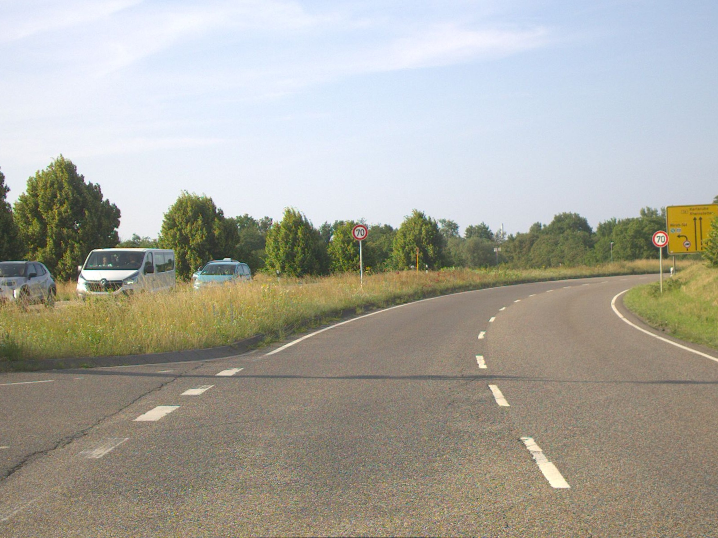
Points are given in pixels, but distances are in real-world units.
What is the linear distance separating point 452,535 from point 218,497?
198 cm

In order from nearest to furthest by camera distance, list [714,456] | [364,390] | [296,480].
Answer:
[296,480] → [714,456] → [364,390]

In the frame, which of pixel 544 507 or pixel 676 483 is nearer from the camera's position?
pixel 544 507

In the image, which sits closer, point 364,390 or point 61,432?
point 61,432

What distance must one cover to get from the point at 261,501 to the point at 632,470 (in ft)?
10.4

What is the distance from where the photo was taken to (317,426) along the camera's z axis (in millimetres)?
14606

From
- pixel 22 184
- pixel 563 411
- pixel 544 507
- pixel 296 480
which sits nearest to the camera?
pixel 544 507

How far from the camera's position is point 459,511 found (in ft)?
31.6

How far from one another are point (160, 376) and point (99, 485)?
387 inches

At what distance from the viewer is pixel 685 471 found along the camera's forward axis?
11659 mm

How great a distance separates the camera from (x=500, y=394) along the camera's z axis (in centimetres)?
1790

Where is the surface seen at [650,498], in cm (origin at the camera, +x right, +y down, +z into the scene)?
(195, 152, 1027)

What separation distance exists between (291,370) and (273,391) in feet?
10.7

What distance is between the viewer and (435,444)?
1332cm

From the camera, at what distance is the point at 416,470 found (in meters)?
11.4

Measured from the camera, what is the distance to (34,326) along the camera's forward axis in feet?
78.0

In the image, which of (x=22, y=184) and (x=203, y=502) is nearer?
(x=203, y=502)

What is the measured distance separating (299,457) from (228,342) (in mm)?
13393

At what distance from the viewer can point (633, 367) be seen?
23004 millimetres

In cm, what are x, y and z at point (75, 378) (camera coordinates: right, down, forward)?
(-366, 141, 1984)

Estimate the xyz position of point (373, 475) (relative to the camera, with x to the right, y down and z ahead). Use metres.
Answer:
(0.10, 1.49, 11.15)

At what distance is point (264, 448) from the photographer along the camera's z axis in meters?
12.8

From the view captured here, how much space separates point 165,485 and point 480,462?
2619 mm
